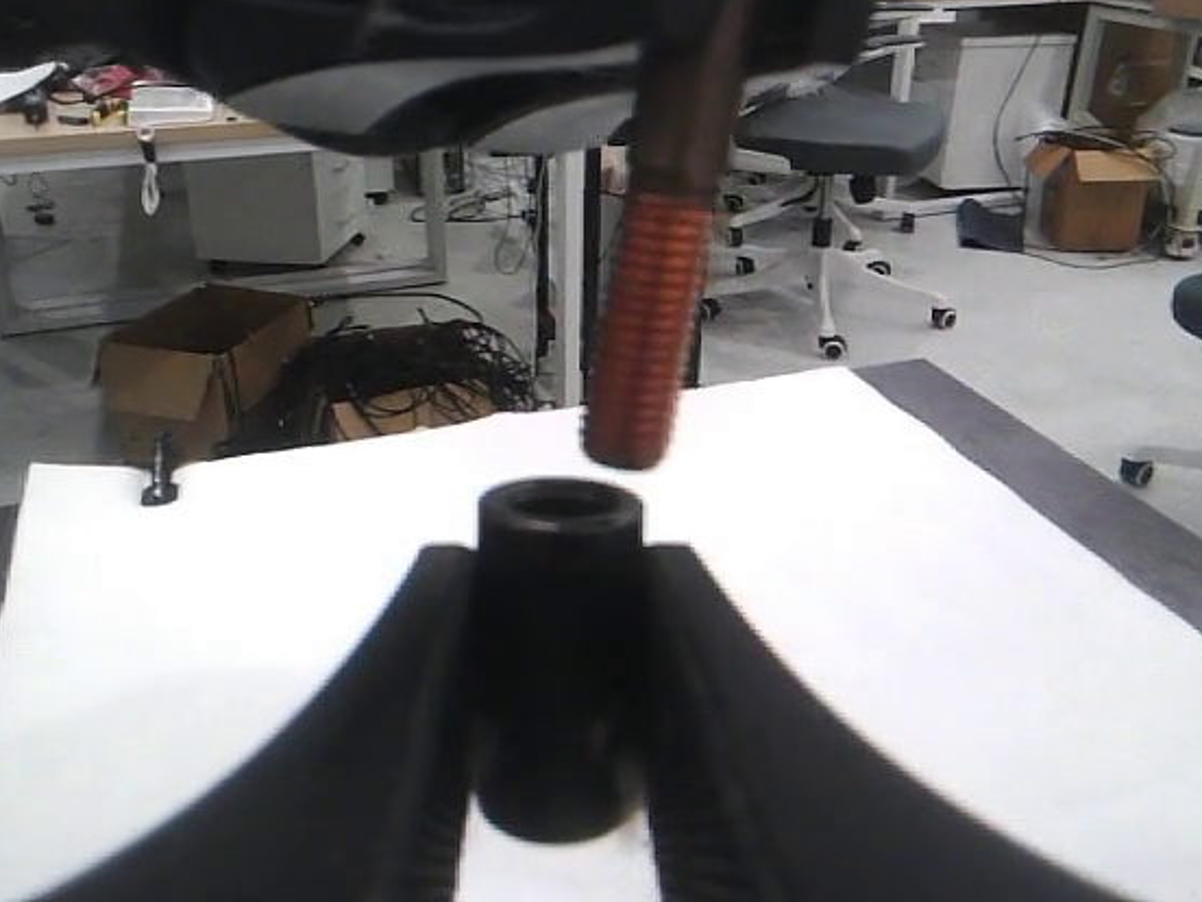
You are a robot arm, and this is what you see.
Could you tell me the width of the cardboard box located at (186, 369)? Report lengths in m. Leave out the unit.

0.43

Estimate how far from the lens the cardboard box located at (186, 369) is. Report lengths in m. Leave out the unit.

1.96

